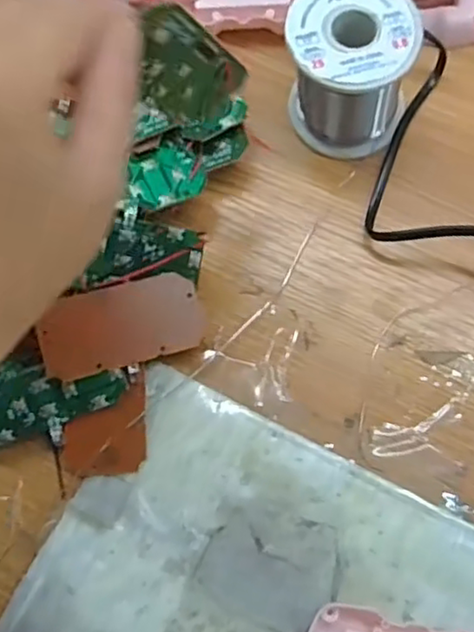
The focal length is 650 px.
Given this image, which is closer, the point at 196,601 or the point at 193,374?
the point at 196,601

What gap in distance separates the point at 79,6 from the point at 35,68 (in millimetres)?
36

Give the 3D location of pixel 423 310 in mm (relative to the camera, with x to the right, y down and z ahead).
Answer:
(95, -3, 322)

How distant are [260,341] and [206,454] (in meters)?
0.061

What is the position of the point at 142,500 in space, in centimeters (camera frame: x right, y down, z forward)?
(-4.3, 8.6, 30.7)

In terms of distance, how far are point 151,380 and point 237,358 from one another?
43mm

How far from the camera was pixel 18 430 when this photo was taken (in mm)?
318

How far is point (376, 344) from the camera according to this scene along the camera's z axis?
0.320 m

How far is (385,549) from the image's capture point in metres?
0.288

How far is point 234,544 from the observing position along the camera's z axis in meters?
0.297

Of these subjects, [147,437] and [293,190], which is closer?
[147,437]

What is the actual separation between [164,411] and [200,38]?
166mm

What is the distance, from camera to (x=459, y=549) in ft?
0.934

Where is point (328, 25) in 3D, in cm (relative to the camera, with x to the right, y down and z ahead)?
(4.3, -13.4, 30.0)

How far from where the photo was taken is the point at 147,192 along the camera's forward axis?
0.326m

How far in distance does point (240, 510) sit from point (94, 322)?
111 millimetres

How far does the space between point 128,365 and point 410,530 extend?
0.499 ft

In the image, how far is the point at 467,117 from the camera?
0.350 m

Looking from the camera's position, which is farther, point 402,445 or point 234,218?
point 234,218

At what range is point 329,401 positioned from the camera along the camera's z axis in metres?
0.316

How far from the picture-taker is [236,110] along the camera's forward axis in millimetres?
339
